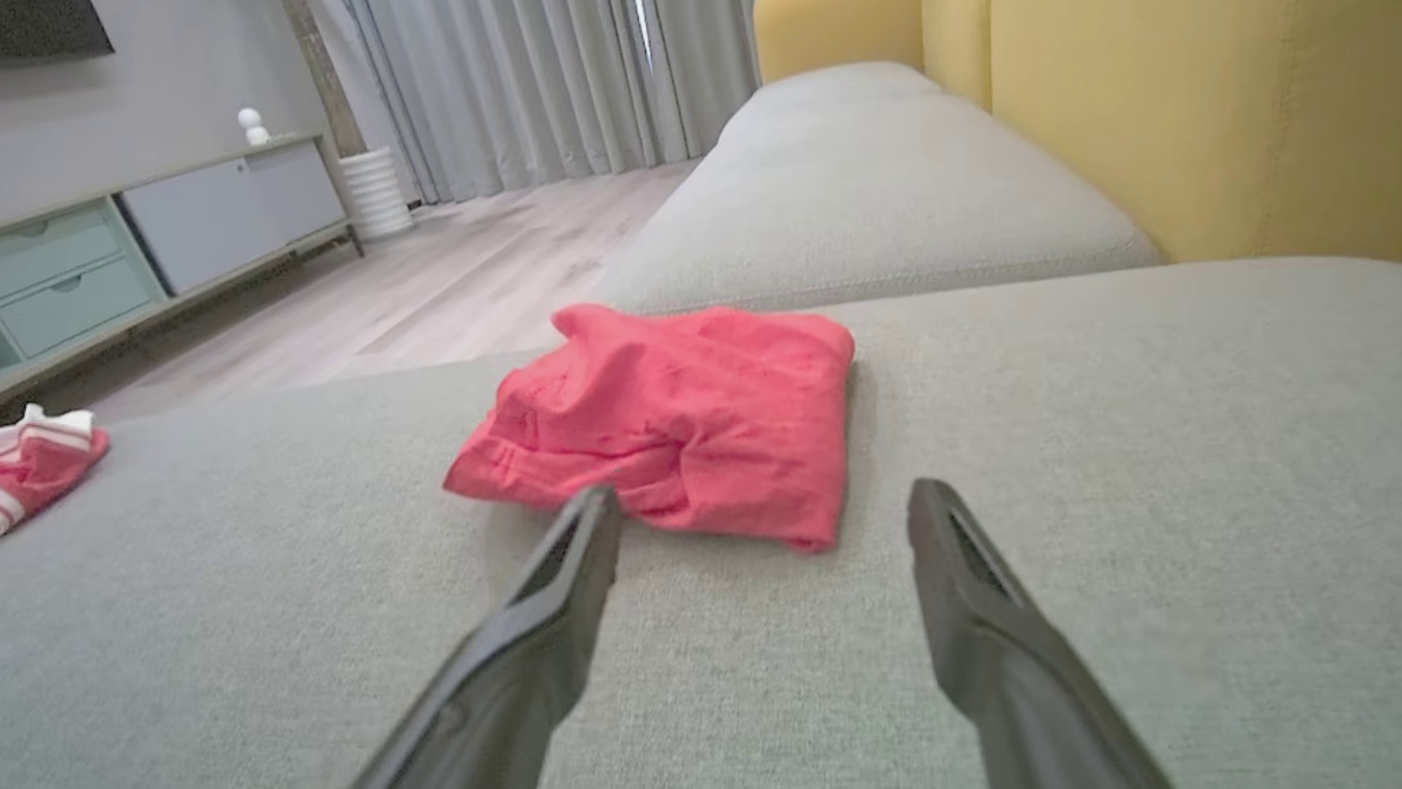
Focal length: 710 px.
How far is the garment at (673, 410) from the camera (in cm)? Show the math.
Physical span ≈ 13.3 cm
Edges: (503, 383), (844, 439)
Span in the image = √((844 − 503)² + (439 − 383)²) = 346 px
Distance = focal length × physical span ÷ span in the image = 710 × 13.3 ÷ 346 = 27.3 cm
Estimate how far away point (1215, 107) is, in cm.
55.2
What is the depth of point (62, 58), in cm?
205.7
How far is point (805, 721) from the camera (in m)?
0.199
